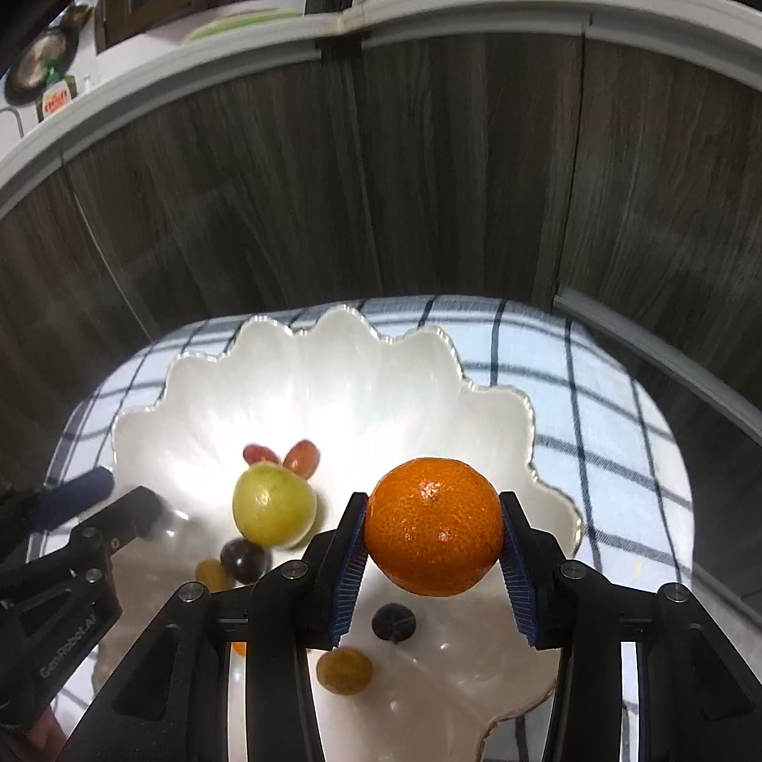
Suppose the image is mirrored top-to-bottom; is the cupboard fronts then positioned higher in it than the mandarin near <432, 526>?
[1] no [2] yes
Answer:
1
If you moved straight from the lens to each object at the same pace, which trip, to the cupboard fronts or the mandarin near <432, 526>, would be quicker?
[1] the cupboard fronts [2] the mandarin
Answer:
2
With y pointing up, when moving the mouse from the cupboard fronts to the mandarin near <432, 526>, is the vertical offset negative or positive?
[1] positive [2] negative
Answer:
2
